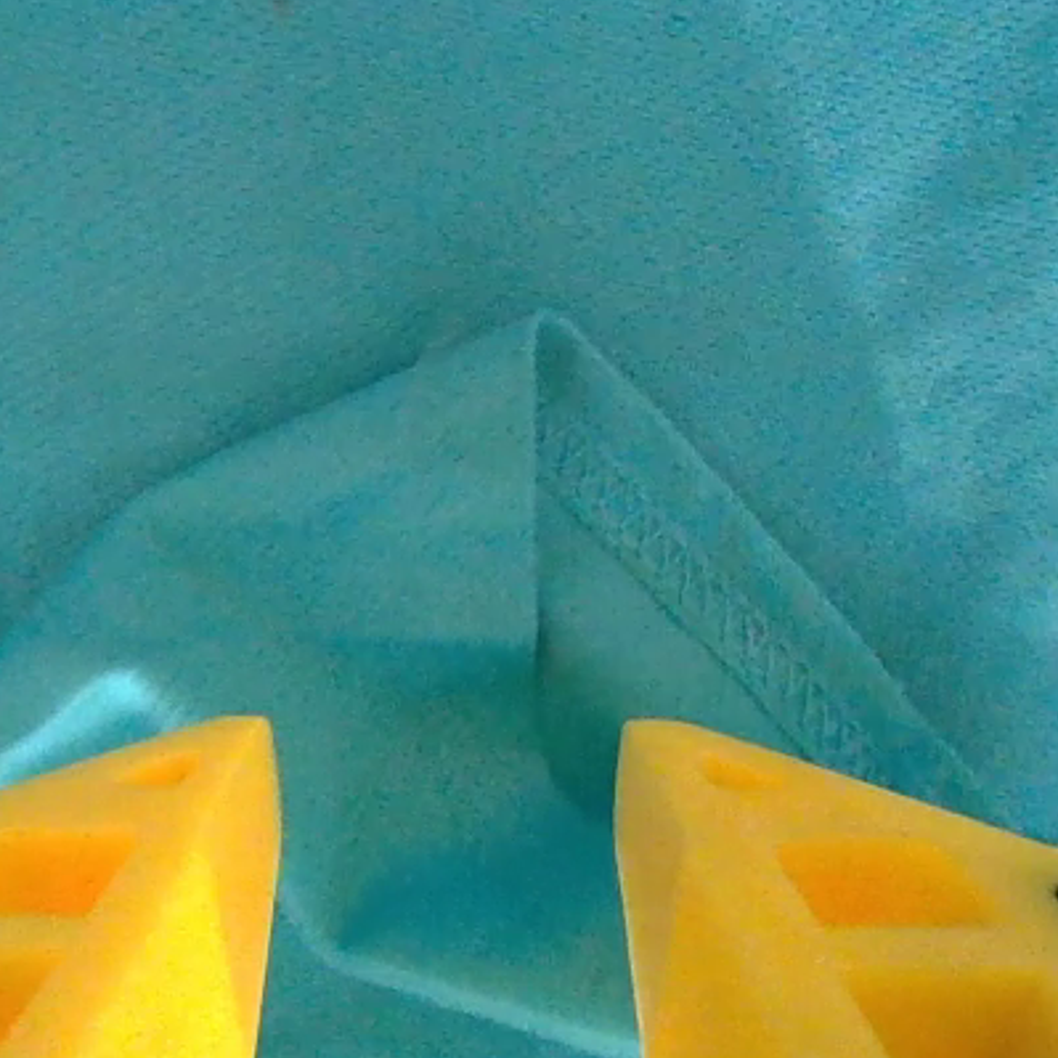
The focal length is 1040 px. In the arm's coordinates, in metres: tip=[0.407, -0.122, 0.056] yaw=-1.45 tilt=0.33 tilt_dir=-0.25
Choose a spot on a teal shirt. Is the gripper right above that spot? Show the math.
Teal shirt: at (470, 619)
Spot straight below the gripper: (418, 633)
Offset right in the picture ≈ 0.007 m
Offset up in the picture ≈ 0.002 m
Picture right, in the arm's axes = (cos(yaw), sin(yaw)) = (cos(-1.45), sin(-1.45)) = (0.121, -0.993)
Picture up, in the arm's axes = (-sin(yaw), cos(yaw)) = (0.993, 0.121)
Move = offset right * picture right + offset up * picture up = 0.007 * (0.121, -0.993) + 0.002 * (0.993, 0.121) = (0.003, -0.007) m
New position = tip + move = (0.407, -0.122) + (0.003, -0.007) = (0.410, -0.129) m
Length of the move = sqrt(0.003^2 + (-0.007)^2) = 0.008 m
Lined up (within 0.02 m)? 0.008 < 0.02, so yes
